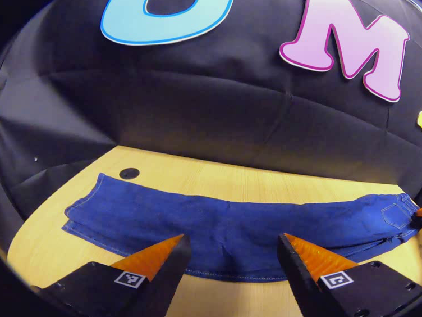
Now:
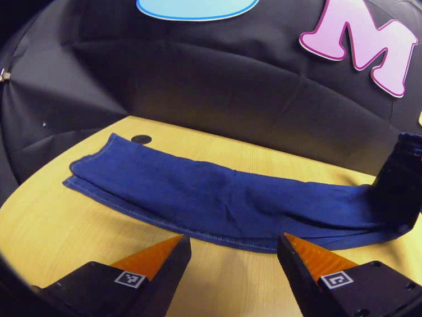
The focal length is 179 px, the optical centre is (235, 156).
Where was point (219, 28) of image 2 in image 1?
[190, 49]
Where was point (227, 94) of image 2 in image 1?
[209, 119]
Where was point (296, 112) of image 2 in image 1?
[284, 131]
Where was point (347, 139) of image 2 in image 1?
[342, 152]
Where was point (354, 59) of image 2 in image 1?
[343, 66]
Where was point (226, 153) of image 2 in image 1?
[217, 180]
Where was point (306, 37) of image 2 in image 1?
[286, 48]
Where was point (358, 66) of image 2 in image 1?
[348, 74]
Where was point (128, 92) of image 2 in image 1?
[111, 122]
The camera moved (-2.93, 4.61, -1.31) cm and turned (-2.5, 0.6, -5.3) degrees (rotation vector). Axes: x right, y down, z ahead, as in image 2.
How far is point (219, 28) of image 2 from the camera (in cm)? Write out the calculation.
In image 1: (190, 49)
Lens distortion: too large to triangulate
Depth ≈ 25.5 cm
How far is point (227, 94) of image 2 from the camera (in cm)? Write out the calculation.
In image 1: (209, 119)
Lens distortion: too large to triangulate
Depth ≈ 35.6 cm
